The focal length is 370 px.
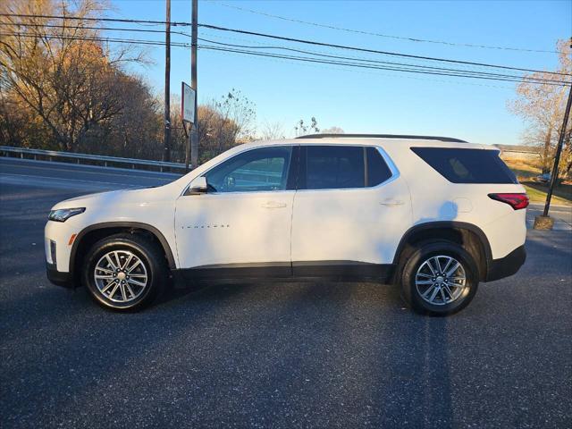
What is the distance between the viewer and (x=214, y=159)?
12.6 feet

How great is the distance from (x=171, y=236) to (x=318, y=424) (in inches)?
87.3

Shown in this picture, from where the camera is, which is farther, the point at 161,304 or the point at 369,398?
the point at 161,304

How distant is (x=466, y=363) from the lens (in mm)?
3012

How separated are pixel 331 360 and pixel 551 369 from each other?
5.74 feet

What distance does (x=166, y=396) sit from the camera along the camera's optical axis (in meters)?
2.50

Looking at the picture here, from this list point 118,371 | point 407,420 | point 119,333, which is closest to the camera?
point 407,420

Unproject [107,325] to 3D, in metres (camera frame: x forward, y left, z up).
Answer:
(3.50, 1.68, -1.05)

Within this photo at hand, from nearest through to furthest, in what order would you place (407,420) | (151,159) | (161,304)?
(407,420), (161,304), (151,159)

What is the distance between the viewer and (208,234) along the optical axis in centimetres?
368

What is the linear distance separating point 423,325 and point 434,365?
29.8 inches

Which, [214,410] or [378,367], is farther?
[378,367]

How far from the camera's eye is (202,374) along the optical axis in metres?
2.76

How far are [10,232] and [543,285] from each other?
351 inches

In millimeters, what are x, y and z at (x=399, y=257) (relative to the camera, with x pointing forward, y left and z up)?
(3848, -1173, -450)

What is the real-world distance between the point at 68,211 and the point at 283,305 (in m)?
2.42

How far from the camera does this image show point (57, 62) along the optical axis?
26.2m

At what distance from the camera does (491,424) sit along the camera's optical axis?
2.29 m

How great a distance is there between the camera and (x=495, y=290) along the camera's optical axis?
4824mm

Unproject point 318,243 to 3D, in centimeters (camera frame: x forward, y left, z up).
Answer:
(372, -33, -29)

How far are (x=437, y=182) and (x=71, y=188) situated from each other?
12.7m

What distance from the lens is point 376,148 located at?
3.95 meters

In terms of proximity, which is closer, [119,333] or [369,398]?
[369,398]
